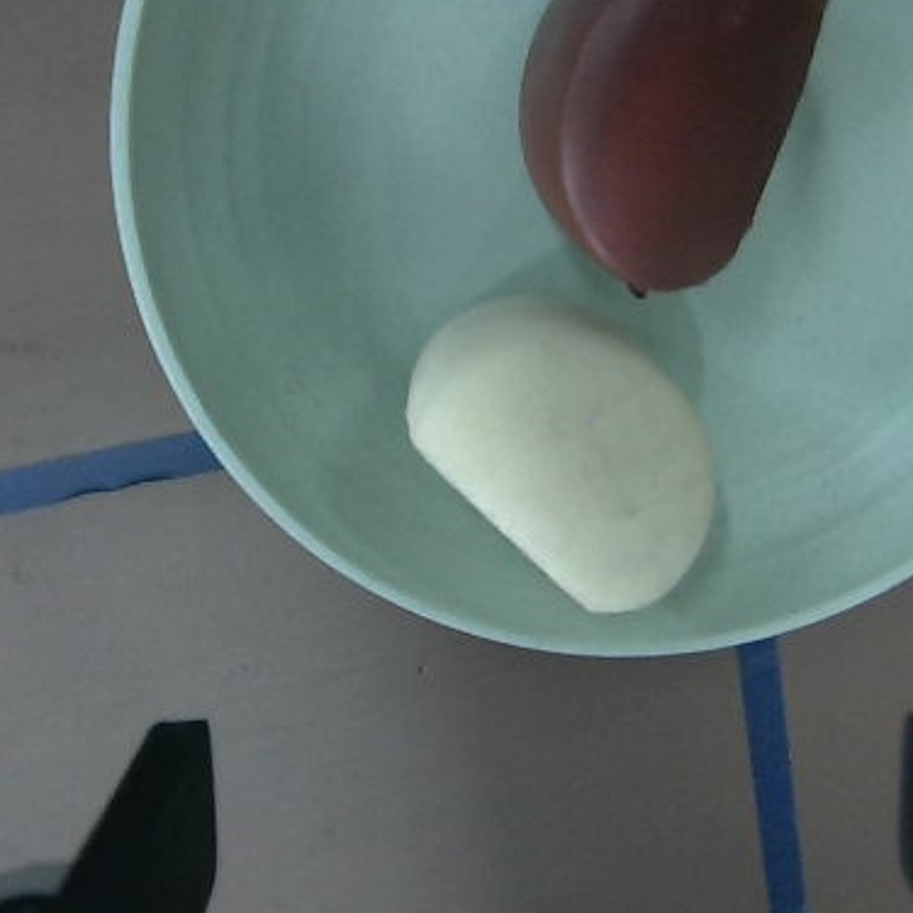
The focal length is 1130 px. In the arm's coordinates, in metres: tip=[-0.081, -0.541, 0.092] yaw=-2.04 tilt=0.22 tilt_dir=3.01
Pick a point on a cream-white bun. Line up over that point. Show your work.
Cream-white bun: pixel (566, 449)
Where the gripper would land: (508, 564)
Gap right in the image ≈ 0.010 m
Gap up in the image ≈ 0.023 m
Image right, in the arm's axes = (cos(yaw), sin(yaw)) = (cos(-2.04), sin(-2.04)) = (-0.452, -0.892)
Image up, in the arm's axes = (-sin(yaw), cos(yaw)) = (0.892, -0.452)
Move = gap right × image right + gap up × image up = 0.010 × (-0.452, -0.892) + 0.023 × (0.892, -0.452) = (0.016, -0.019) m
Target = tip + move = (-0.081, -0.541) + (0.016, -0.019) = (-0.065, -0.560) m
Length of the move = √(0.016² + (-0.019)²) = 0.025 m
Already lined up (within 0.02 m)? 0.025 ≥ 0.02, so no
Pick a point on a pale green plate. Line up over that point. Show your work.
Pale green plate: pixel (312, 118)
Where the gripper would land: (508, 564)
Gap right in the image ≈ -0.034 m
Gap up in the image ≈ 0.078 m
Image right, in the arm's axes = (cos(yaw), sin(yaw)) = (cos(-2.04), sin(-2.04)) = (-0.452, -0.892)
Image up, in the arm's axes = (-sin(yaw), cos(yaw)) = (0.892, -0.452)
Move = gap right × image right + gap up × image up = -0.034 × (-0.452, -0.892) + 0.078 × (0.892, -0.452) = (0.085, -0.005) m
Target = tip + move = (-0.081, -0.541) + (0.085, -0.005) = (0.004, -0.546) m
Length of the move = √(0.085² + (-0.005)²) = 0.085 m
Already lined up (within 0.02 m)? 0.085 ≥ 0.02, so no
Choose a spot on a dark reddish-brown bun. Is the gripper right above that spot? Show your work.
Dark reddish-brown bun: pixel (663, 101)
Where the gripper would land: (508, 564)
Gap right in the image ≈ 0.025 m
Gap up in the image ≈ 0.084 m
Image right, in the arm's axes = (cos(yaw), sin(yaw)) = (cos(-2.04), sin(-2.04)) = (-0.452, -0.892)
Image up, in the arm's axes = (-sin(yaw), cos(yaw)) = (0.892, -0.452)
Move = gap right × image right + gap up × image up = 0.025 × (-0.452, -0.892) + 0.084 × (0.892, -0.452) = (0.064, -0.060) m
Target = tip + move = (-0.081, -0.541) + (0.064, -0.060) = (-0.017, -0.601) m
Length of the move = √(0.064² + (-0.060)²) = 0.088 m
Lined up (within 0.02 m)? 0.088 ≥ 0.02, so no
